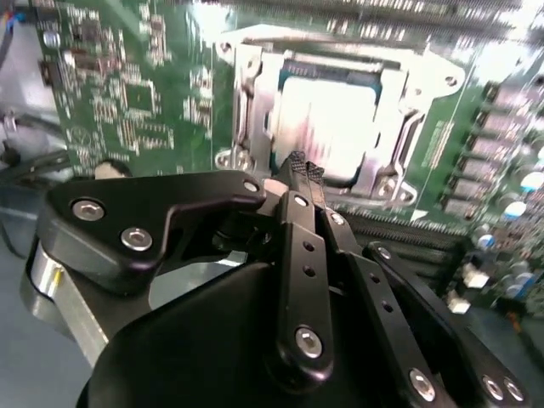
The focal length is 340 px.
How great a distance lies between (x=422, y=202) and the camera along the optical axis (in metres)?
0.17

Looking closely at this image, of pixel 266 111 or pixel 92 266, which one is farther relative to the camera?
pixel 266 111

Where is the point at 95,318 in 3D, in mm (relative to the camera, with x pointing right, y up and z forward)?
(-33, -22, 64)

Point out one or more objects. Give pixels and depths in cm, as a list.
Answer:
- socket (327, 119): 14.6 cm
- motherboard (128, 94): 16.8 cm
- cpu cover (247, 102): 15.1 cm

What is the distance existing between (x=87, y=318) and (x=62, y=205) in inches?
0.94

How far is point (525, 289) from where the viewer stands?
0.580ft

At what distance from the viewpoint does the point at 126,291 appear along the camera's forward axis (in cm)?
7.1

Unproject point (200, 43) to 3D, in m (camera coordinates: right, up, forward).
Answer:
(-0.031, 0.070, 0.147)

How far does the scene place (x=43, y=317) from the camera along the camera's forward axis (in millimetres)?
78

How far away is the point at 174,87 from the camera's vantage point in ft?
0.53

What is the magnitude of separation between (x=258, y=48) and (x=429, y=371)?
126 millimetres

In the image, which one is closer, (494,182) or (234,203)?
(234,203)

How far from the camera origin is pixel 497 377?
80mm

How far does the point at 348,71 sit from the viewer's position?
13.7 centimetres

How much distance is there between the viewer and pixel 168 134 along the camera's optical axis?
17.6cm

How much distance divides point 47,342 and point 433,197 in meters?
0.19

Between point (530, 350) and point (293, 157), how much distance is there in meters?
0.15

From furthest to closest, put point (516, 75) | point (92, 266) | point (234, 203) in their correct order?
point (516, 75) → point (234, 203) → point (92, 266)
